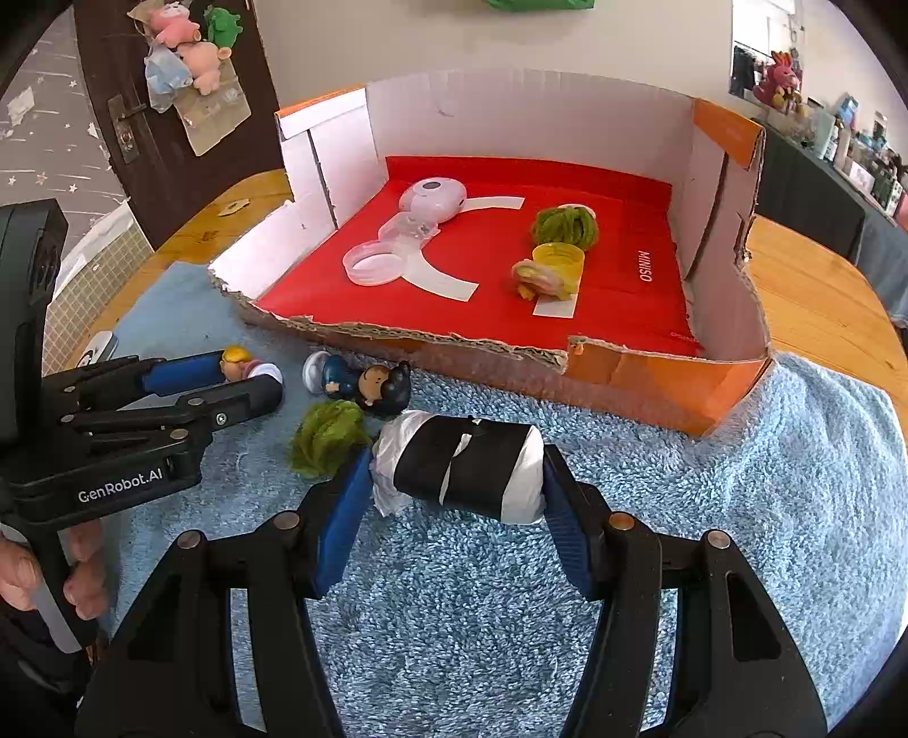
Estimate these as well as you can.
Depth comparison between the green scrunchie @ (575, 226) and the blonde figurine @ (238, 365): which is farther?

the green scrunchie

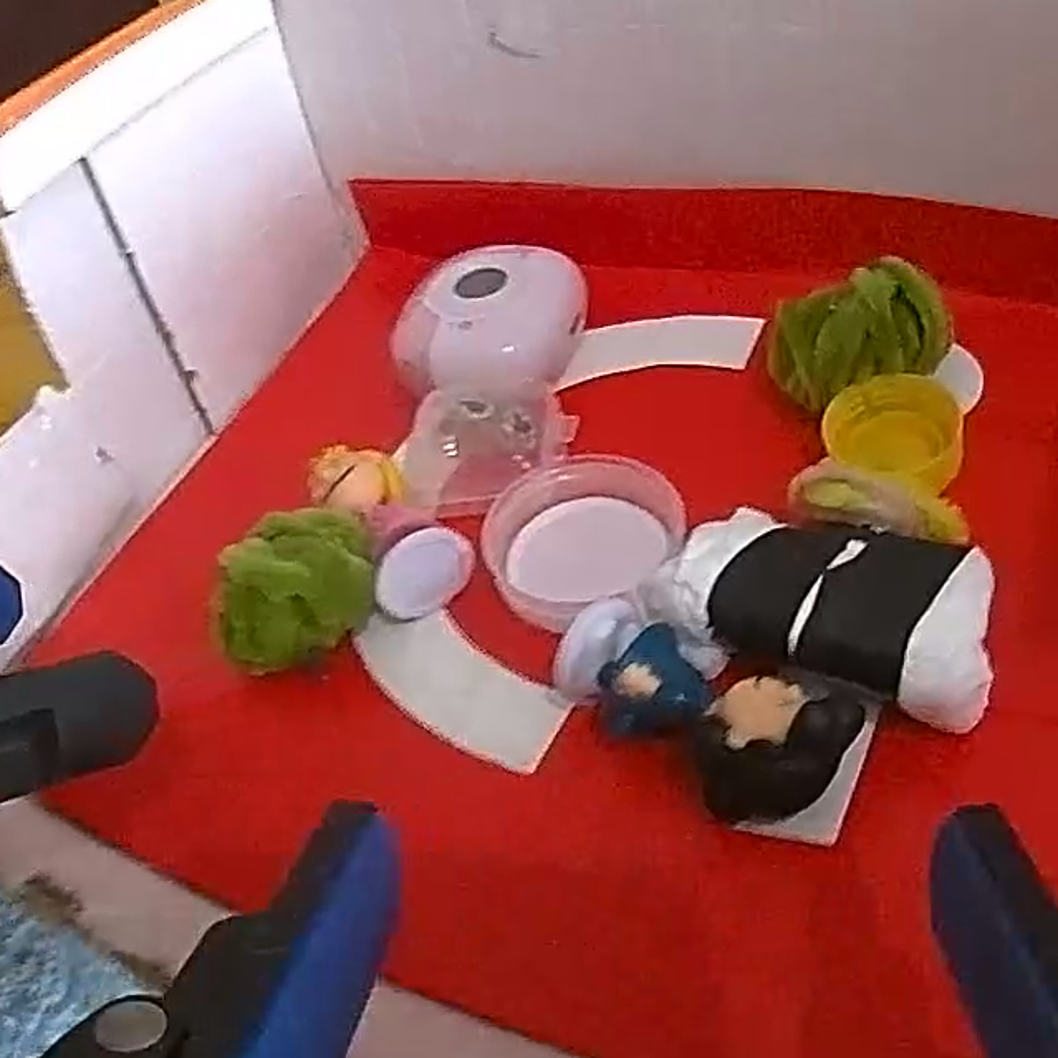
Depth comparison between the open-fronted cardboard box @ (201, 187) and the dark-haired figurine @ (770, 747): which is farther?

the open-fronted cardboard box

